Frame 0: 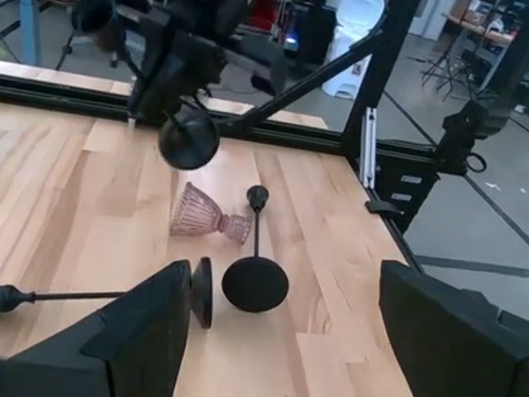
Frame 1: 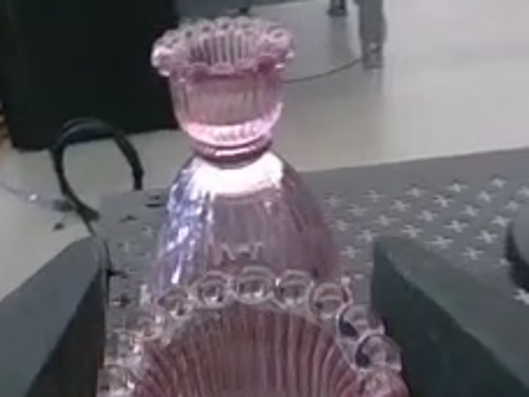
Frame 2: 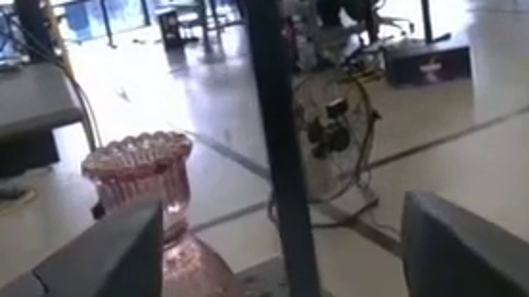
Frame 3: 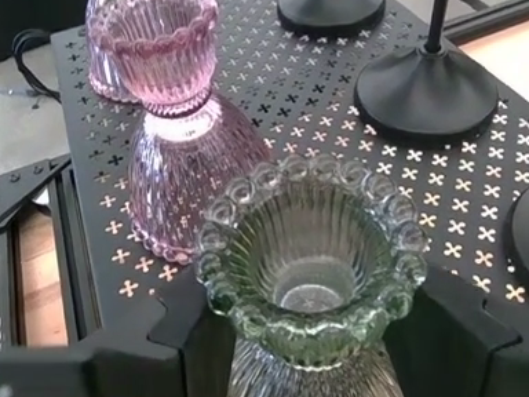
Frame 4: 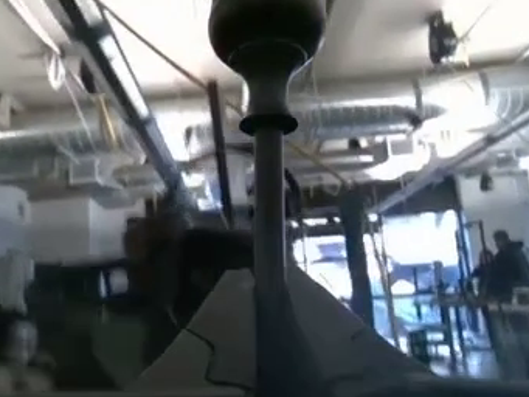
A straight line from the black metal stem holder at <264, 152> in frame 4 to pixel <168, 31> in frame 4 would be 331.1 centimetres long.
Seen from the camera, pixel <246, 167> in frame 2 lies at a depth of 312.5 centimetres.
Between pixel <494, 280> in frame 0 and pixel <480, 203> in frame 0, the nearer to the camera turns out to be pixel <494, 280> in frame 0.
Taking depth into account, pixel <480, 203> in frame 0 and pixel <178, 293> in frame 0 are 322.5 centimetres apart.
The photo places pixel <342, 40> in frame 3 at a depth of 26.6 centimetres.
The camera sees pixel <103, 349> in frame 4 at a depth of 18.4 centimetres.
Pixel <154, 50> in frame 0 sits 35.1 centimetres from the camera.
